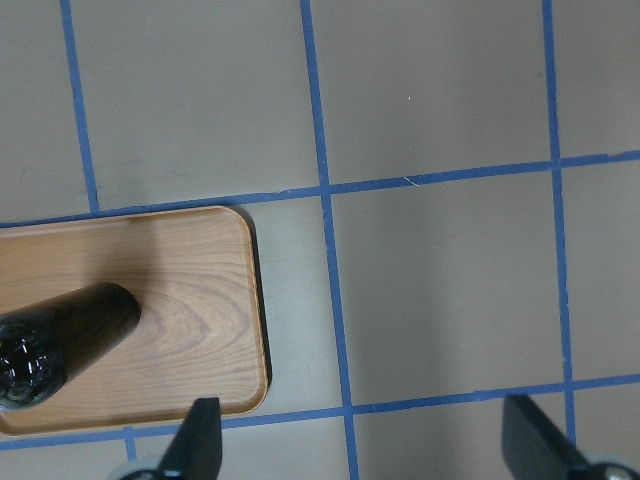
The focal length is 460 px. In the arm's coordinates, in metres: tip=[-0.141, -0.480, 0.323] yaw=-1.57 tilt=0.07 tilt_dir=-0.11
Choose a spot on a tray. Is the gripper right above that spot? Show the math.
Tray: at (185, 260)
Going straight down, the gripper lands at: (334, 282)
Error right in the image ~ -0.158 m
Error up in the image ~ 0.027 m
Image right, in the arm's axes = (cos(yaw), sin(yaw)) = (cos(-1.57), sin(-1.57)) = (0.001, -1.000)
Image up, in the arm's axes = (-sin(yaw), cos(yaw)) = (1.000, 0.001)
Move = error right * image right + error up * image up = -0.158 * (0.001, -1.000) + 0.027 * (1.000, 0.001) = (0.027, 0.158) m
Target = tip + move = (-0.141, -0.480) + (0.027, 0.158) = (-0.114, -0.322) m
Distance to move = sqrt(0.027**2 + 0.158**2) = 0.160 m
Lined up (within 0.02 m)? 0.160 >= 0.02, so no
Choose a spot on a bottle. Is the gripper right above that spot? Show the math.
Bottle: at (52, 339)
Going straight down, the gripper lands at: (334, 282)
Error right in the image ~ -0.216 m
Error up in the image ~ -0.019 m
Image right, in the arm's axes = (cos(yaw), sin(yaw)) = (cos(-1.57), sin(-1.57)) = (0.001, -1.000)
Image up, in the arm's axes = (-sin(yaw), cos(yaw)) = (1.000, 0.001)
Move = error right * image right + error up * image up = -0.216 * (0.001, -1.000) + (-0.019) * (1.000, 0.001) = (-0.019, 0.216) m
Target = tip + move = (-0.141, -0.480) + (-0.019, 0.216) = (-0.160, -0.264) m
Distance to move = sqrt((-0.019)**2 + 0.216**2) = 0.217 m
Lined up (within 0.02 m)? 0.217 >= 0.02, so no
